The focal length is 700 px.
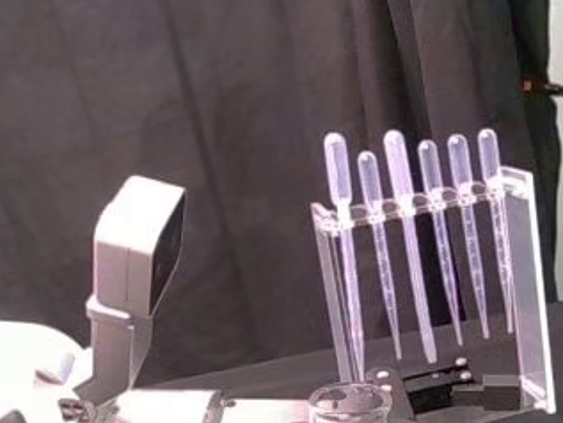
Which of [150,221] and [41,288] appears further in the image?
[41,288]

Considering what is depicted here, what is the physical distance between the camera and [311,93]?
113.7cm

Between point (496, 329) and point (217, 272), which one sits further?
point (217, 272)

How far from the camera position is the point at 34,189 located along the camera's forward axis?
1.249 meters

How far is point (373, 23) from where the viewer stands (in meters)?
0.981

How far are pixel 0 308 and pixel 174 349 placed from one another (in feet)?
1.087

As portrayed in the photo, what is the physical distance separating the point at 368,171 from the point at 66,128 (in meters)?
0.843

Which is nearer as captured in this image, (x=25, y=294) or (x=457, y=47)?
(x=457, y=47)

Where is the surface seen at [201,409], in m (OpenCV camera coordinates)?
(-0.039, 0.096, 0.343)

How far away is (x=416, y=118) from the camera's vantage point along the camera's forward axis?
997mm

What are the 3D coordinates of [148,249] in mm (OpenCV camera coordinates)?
(-48, 14, 258)

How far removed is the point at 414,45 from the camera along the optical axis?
93.3cm

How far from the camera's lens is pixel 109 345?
11.82 inches

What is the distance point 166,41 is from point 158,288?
0.947 m

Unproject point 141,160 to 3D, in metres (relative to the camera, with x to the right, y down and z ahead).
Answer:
(-0.241, -0.088, 1.218)

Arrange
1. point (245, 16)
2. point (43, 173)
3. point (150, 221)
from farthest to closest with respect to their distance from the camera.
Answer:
point (43, 173) → point (245, 16) → point (150, 221)

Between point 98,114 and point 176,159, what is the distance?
0.153 metres

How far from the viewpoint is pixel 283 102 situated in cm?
116.8

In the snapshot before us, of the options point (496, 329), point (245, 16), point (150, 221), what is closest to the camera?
point (150, 221)

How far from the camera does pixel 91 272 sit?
4.185 ft

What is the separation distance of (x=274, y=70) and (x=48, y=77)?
386 mm

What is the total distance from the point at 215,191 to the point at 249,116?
143 mm

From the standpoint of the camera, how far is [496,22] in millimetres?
852
